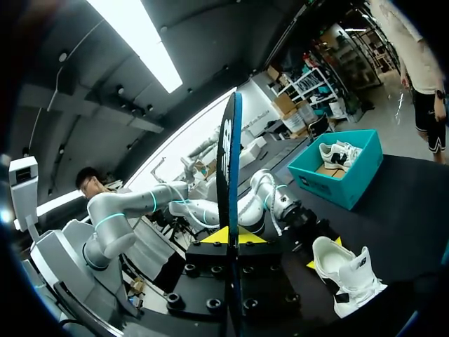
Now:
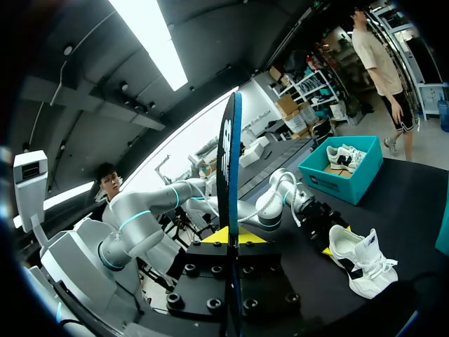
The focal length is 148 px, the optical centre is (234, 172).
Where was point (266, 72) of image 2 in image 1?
[264, 72]
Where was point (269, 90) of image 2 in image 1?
[267, 89]
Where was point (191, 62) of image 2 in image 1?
[187, 63]
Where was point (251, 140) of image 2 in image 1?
[249, 140]
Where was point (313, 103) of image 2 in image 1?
[312, 102]
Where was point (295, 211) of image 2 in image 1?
[275, 218]
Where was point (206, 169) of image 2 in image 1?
[205, 171]
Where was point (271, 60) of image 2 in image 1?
[268, 60]
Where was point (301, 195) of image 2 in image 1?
[282, 200]
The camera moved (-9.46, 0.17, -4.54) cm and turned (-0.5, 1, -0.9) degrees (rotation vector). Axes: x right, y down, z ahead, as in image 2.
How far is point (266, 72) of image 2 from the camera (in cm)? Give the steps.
In image 1: (264, 72)
Lens distortion: too large to triangulate
Depth by eye ≈ 433.1 cm
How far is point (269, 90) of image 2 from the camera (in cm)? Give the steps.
In image 1: (267, 89)
Lens distortion: too large to triangulate
Depth by eye ≈ 442.7 cm
